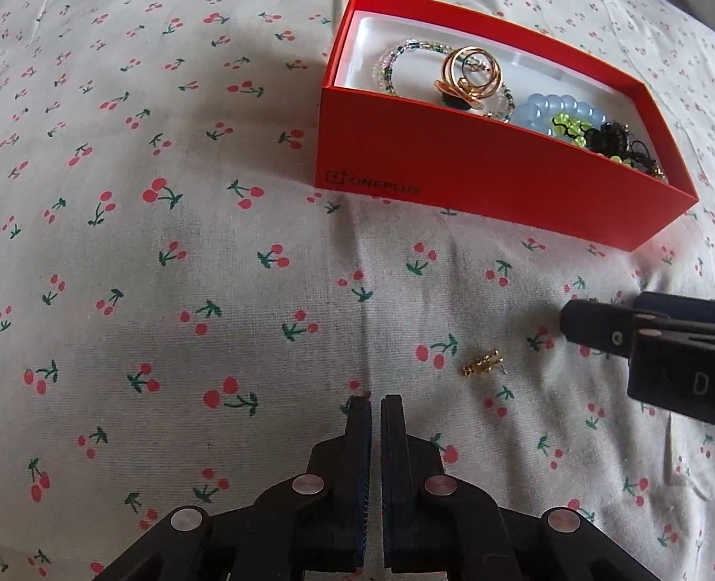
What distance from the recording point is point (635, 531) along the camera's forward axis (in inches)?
4.75

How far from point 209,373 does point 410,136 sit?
120mm

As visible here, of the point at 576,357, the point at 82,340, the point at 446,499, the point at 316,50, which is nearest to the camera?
the point at 446,499

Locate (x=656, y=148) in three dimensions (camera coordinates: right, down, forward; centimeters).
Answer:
(17.6, -8.7, 16.4)

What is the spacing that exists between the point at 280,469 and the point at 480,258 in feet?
0.404

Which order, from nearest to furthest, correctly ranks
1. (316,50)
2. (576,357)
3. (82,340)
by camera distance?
(82,340) < (576,357) < (316,50)

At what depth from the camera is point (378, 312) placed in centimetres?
15.2

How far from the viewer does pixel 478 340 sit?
0.154 metres

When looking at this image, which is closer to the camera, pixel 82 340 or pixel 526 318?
pixel 82 340

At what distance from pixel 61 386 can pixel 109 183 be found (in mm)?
97

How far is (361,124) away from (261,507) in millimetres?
132

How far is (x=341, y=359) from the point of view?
0.472 ft

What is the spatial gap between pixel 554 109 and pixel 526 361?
0.424ft

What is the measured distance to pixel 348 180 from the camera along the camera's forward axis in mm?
168

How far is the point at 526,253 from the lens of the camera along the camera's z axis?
0.566ft

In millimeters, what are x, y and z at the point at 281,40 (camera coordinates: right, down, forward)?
(-52, -162, 207)

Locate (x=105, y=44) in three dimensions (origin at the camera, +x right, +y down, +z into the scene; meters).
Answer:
(-0.192, -0.184, 0.194)

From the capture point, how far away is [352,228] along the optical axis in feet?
0.545

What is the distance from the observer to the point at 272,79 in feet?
0.632

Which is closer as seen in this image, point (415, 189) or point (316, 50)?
point (415, 189)

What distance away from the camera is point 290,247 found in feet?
0.520

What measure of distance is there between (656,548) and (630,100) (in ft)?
0.898

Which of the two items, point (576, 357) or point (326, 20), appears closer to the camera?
point (576, 357)
